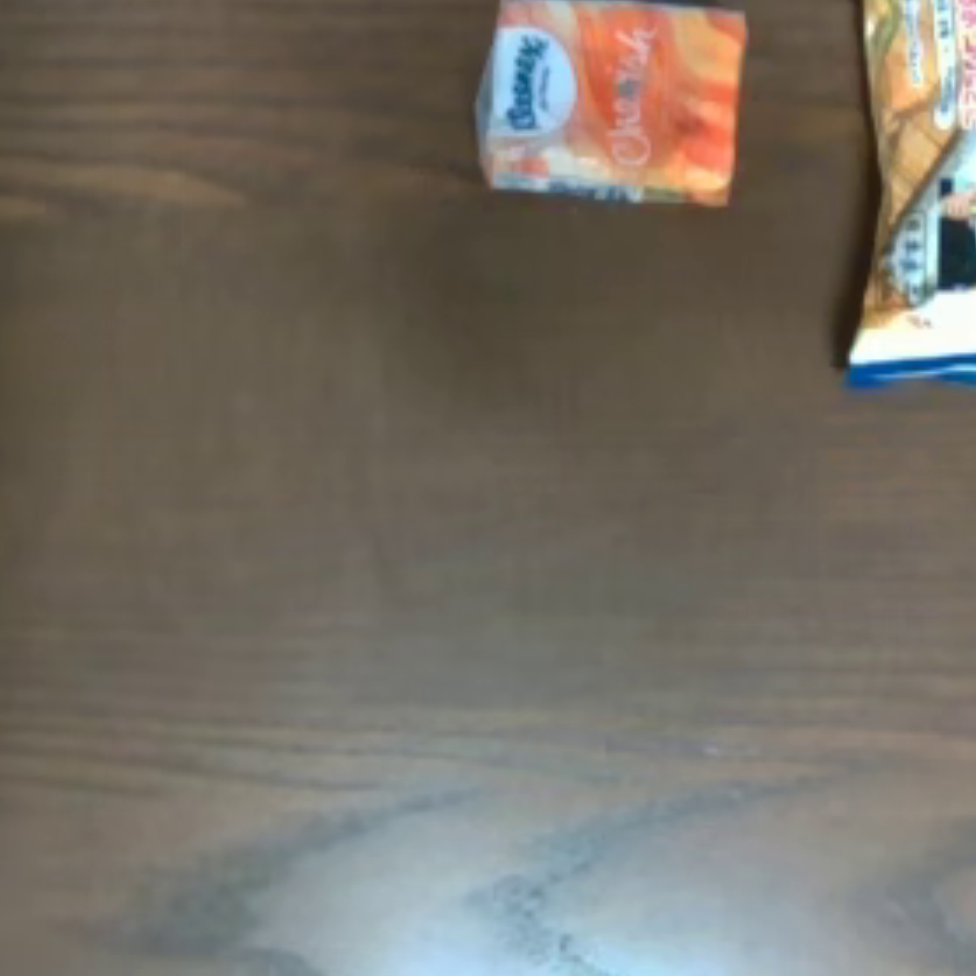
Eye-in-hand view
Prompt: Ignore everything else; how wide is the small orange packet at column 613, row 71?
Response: About 73 millimeters, judging by the image.

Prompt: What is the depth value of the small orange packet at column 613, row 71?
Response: Estimated at 328 millimeters.

